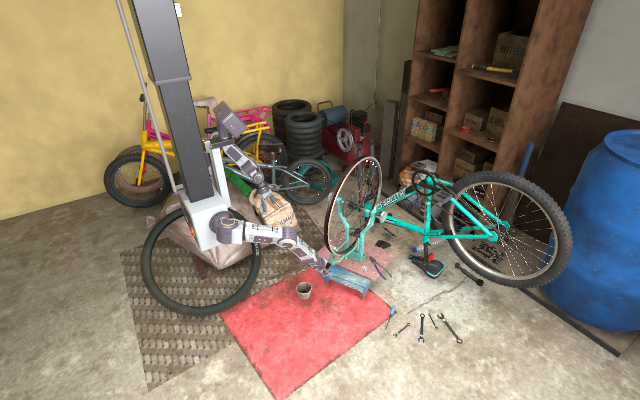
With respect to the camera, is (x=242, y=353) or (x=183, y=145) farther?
(x=242, y=353)

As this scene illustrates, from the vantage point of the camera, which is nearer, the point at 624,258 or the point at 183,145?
the point at 183,145

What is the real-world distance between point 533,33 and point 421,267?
1.39 meters

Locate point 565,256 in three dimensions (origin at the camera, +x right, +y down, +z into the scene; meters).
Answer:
(1.059, 0.244, 1.513)

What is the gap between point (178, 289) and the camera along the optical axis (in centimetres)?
216.4

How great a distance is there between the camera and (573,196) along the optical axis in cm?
175.2

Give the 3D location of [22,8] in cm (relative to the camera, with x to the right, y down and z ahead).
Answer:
(-197.6, -127.2, 233.0)

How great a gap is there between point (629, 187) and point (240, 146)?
2453 mm

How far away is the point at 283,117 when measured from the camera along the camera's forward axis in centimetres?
336.3

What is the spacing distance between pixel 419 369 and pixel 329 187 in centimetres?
150.2

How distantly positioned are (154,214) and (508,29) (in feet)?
9.36

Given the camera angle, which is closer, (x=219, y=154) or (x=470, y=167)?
(x=219, y=154)

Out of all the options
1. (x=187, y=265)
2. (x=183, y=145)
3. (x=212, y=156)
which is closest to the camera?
(x=183, y=145)

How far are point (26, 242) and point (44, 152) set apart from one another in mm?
712

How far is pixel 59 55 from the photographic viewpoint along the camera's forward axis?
254.1 cm

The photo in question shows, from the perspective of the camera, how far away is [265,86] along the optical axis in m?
3.48

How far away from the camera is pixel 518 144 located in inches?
83.04

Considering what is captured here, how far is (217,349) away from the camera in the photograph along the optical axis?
1817mm

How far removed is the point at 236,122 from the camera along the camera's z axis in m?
1.44

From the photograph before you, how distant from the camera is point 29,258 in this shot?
7.987ft

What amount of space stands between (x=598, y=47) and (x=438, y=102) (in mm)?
863

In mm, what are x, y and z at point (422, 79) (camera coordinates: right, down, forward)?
(730, -858, 2498)

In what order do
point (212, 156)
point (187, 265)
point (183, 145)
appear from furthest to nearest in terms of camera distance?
point (187, 265) → point (212, 156) → point (183, 145)
